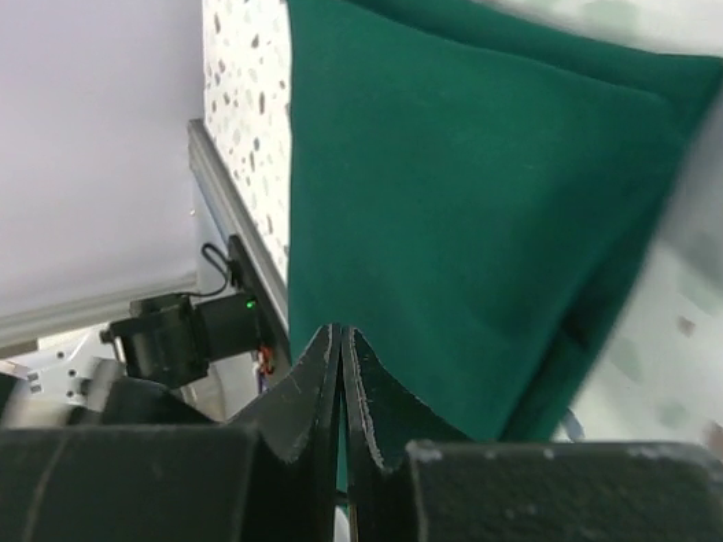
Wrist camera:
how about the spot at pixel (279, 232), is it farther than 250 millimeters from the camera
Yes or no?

yes

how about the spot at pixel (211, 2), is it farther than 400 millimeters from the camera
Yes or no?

yes

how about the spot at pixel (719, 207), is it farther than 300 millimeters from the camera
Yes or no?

no

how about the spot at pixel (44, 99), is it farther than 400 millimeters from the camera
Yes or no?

yes

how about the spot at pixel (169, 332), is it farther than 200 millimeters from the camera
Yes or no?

yes

